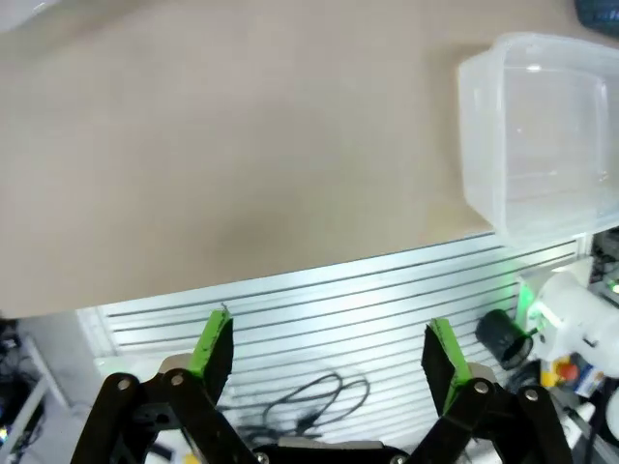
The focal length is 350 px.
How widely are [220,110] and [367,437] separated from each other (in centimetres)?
71.9

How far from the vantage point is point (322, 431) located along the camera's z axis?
66.4 centimetres

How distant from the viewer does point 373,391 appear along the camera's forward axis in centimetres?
64.8

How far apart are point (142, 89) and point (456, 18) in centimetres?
34.1

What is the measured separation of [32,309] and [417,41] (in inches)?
22.34

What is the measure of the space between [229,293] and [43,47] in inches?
17.18

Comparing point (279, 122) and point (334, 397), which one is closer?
point (279, 122)

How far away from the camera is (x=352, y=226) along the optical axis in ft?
1.22

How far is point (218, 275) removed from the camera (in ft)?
1.22

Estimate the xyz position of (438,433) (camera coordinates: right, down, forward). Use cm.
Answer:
(3.3, 5.0, 7.6)

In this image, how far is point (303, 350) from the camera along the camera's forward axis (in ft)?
1.93

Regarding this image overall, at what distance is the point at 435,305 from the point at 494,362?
0.26 meters

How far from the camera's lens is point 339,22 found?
0.30 meters

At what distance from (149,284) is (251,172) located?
0.17 m

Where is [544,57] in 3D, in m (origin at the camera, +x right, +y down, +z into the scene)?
(0.300, -0.230, 0.335)

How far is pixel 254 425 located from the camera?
63.2cm

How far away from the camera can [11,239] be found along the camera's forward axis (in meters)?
0.32

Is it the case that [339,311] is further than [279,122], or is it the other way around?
[339,311]

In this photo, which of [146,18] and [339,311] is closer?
[146,18]

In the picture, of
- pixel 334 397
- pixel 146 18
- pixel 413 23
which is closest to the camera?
pixel 146 18

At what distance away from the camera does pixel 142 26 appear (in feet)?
0.90

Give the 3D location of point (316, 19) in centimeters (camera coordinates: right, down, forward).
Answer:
(0.7, -21.3, 29.9)

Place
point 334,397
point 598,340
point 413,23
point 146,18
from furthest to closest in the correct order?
point 334,397 > point 598,340 > point 413,23 > point 146,18
